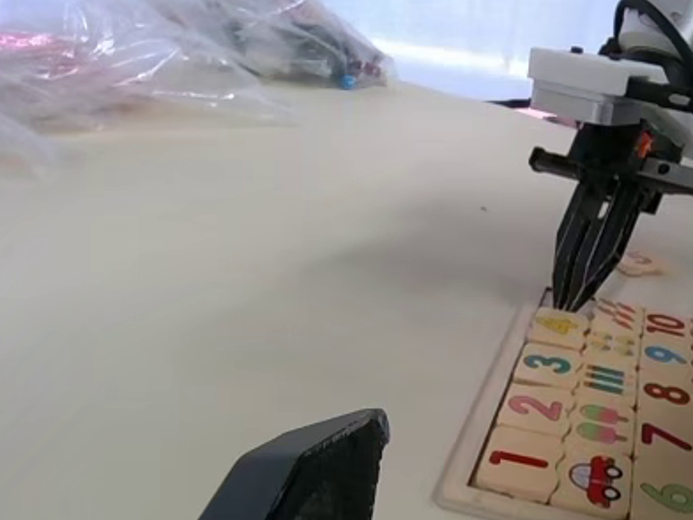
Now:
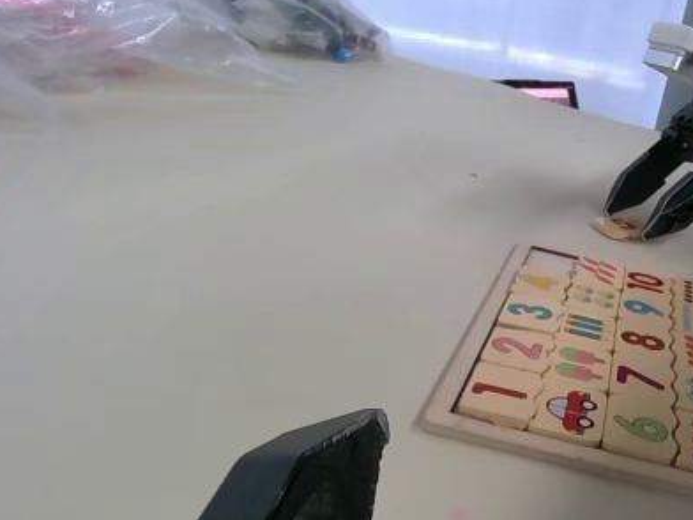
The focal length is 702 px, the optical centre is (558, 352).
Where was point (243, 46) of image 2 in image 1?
[246, 79]
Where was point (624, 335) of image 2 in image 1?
[647, 387]
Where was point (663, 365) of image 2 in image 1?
[689, 421]
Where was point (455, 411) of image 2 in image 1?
[472, 484]
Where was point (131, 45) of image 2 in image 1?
[132, 82]
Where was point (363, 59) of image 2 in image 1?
[368, 85]
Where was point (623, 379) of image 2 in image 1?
[648, 439]
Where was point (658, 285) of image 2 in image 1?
[679, 328]
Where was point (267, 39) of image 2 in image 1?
[271, 68]
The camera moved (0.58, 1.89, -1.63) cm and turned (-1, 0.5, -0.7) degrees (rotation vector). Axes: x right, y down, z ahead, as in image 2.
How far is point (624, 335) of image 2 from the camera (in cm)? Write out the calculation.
In image 1: (647, 387)
Lens distortion: small
Without the rotation = (647, 387) rotated by (1, -0.5, 0.7) degrees = (640, 376)
Disparity in y = 376 - 335 = 41 px
Pixels from centre = 376 - 352 = 24 px
Depth = (focal length · move down - pixels from centre · move ahead) / disparity = (702 · 1.89 - 24 · (-1.63)) / 41 = (1326.78 - (-39.12)) / 41 = 1365.9 / 41 = 33.3 cm
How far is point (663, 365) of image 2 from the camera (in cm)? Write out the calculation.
In image 1: (689, 421)
Lens distortion: small
Without the rotation = (689, 421) rotated by (1, -0.5, 0.7) degrees = (682, 410)
Disparity in y = 410 - 365 = 45 px
Pixels from centre = 410 - 352 = 58 px
Depth = (focal length · move down - pixels from centre · move ahead) / disparity = (702 · 1.89 - 58 · (-1.63)) / 45 = (1326.78 - (-94.54)) / 45 = 1421.32 / 45 = 31.6 cm
